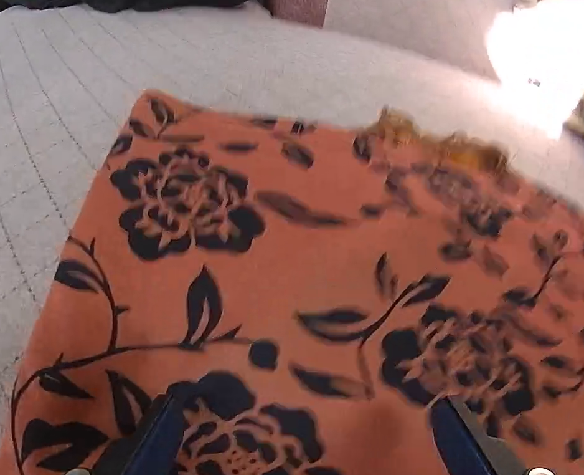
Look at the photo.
Say the depth of the orange garment @ (283, 269). Give it in inches. Round it.
Answer: 6 inches
Depth difference? pixel (210, 77) vs. pixel (177, 262). Give it in inches. Round it.
Answer: 7 inches
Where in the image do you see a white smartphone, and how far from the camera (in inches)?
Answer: I can't find the white smartphone in this picture.
